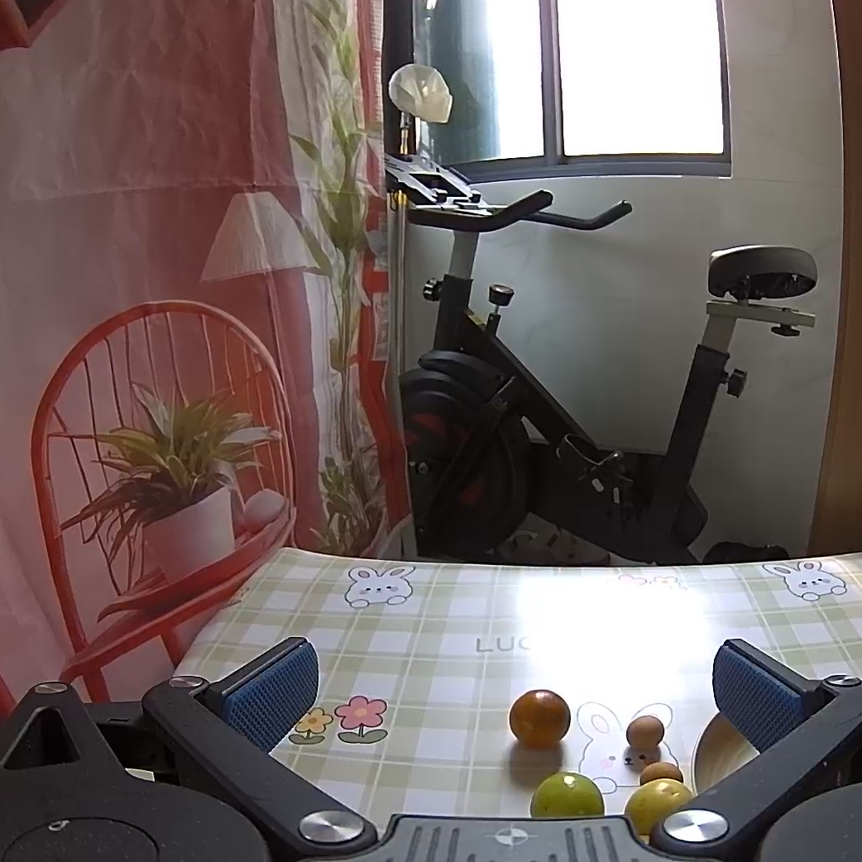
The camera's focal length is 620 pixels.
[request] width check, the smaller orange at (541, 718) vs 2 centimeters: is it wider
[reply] yes
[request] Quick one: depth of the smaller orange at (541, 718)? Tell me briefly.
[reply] The z-distance from the camera to the smaller orange at (541, 718) is 410 millimeters.
